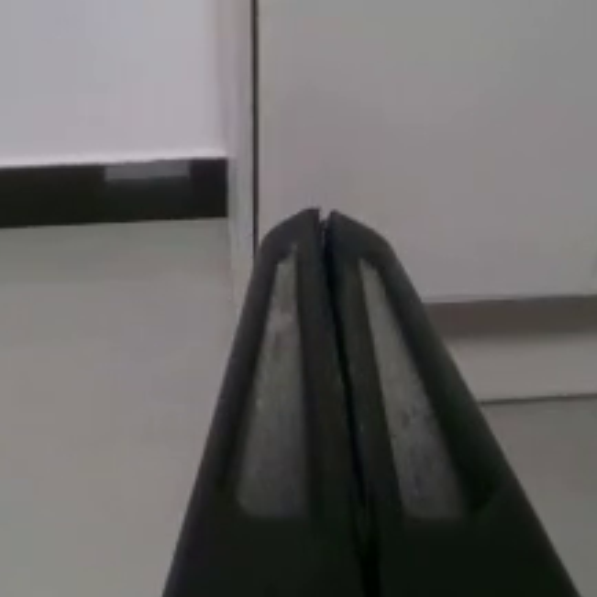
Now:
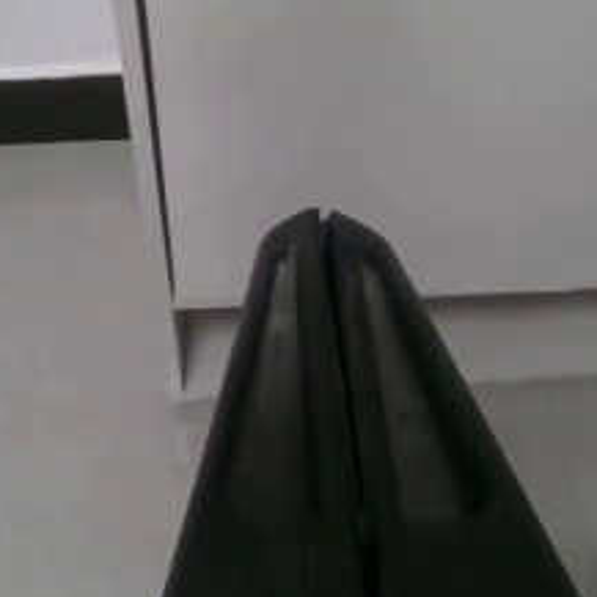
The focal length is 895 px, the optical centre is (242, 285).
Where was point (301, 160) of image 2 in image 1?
[366, 169]
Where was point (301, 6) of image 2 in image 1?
[371, 39]
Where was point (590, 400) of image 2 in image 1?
out of view
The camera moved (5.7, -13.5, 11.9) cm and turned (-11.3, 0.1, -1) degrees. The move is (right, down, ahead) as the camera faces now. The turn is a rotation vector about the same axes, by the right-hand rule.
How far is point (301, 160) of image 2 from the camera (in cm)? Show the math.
Same point in image 1: (366, 169)
Lens distortion: small
With the camera's turn undone = (366, 169) rotated by (11.3, -0.1, 1) degrees = (374, -15)
Disparity in y = -15 - 160 = -175 px
Pixels from centre = -15 - 285 = -300 px
Depth = (focal length * move down - pixels from centre * move ahead) / disparity = (895 * (-13.5) - (-300) * 11.9) / (-175) = (-12082.5 - (-3570)) / (-175) = -8512.5 / (-175) = 48.6 cm
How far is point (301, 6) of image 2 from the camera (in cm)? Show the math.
Same point in image 1: (371, 39)
Lens distortion: small
With the camera's turn undone = (371, 39) rotated by (11.3, -0.1, 1) degrees = (386, -162)
Disparity in y = -162 - 6 = -168 px
Pixels from centre = -162 - 285 = -447 px
Depth = (focal length * move down - pixels from centre * move ahead) / disparity = (895 * (-13.5) - (-447) * 11.9) / (-168) = (-12082.5 - (-5319.3)) / (-168) = -6763.2 / (-168) = 40.3 cm
